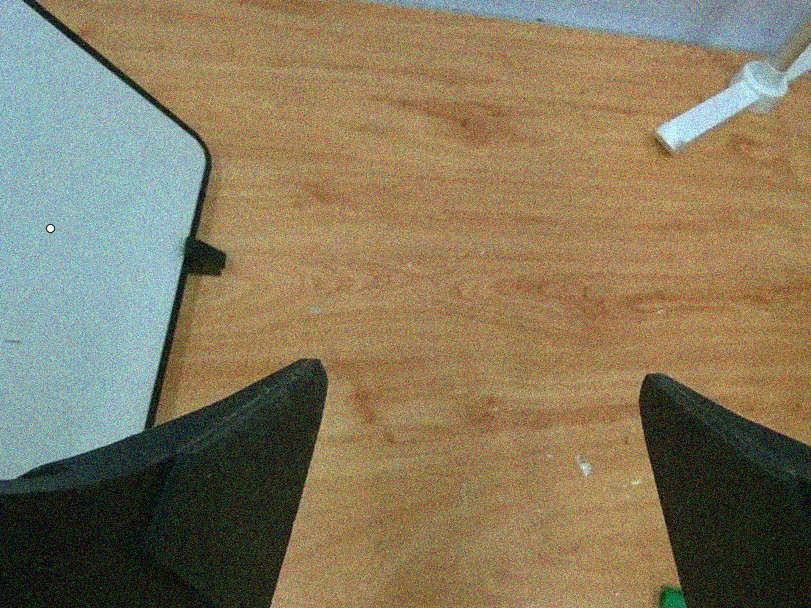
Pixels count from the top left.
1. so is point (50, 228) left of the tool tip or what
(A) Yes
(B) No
A
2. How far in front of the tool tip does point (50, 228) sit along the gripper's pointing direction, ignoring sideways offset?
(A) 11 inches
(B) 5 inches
B
